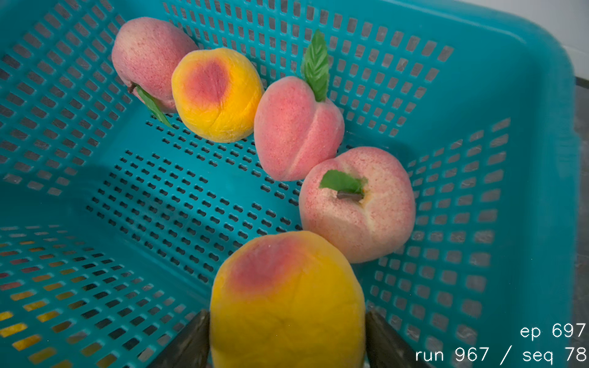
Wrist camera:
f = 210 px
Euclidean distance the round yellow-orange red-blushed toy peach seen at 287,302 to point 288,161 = 94 mm.
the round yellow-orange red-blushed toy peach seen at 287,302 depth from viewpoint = 76 mm.
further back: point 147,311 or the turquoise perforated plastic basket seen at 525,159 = Point 147,311.
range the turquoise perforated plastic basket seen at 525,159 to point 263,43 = 190 mm.
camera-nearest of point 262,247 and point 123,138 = Point 262,247.
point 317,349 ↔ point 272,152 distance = 112 mm.
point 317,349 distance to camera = 75 mm.
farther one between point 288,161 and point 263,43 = Point 263,43.
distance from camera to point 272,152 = 152 mm.
